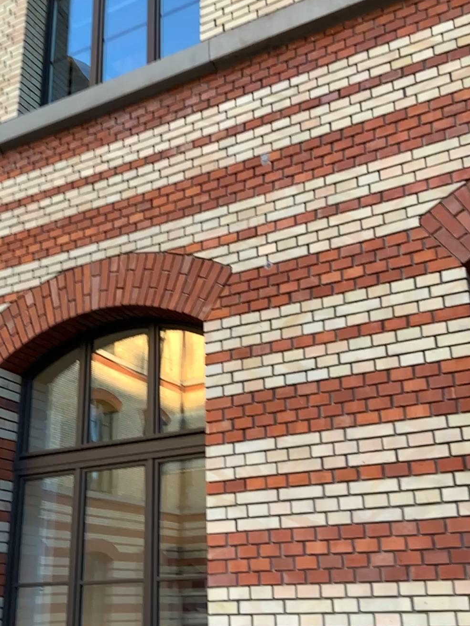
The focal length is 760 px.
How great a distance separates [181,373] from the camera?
4905 millimetres

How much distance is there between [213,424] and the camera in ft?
14.5

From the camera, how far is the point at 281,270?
4.56 metres

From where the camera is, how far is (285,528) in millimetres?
4016

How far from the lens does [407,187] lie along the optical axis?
14.3 ft

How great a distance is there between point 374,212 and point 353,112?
2.38 ft

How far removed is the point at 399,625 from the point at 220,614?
952 mm

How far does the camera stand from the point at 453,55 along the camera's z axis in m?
4.51

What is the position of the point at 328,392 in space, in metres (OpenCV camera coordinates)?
(0.51, 0.43, 4.16)

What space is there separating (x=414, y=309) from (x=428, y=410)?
1.84 ft

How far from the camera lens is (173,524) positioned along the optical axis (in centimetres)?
467

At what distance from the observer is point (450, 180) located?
4.27 m

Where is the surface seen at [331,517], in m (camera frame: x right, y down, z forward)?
(0.50, 1.06, 3.93)

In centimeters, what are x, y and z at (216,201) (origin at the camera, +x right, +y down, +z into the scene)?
(-12, -71, 495)

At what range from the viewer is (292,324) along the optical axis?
4.40 meters
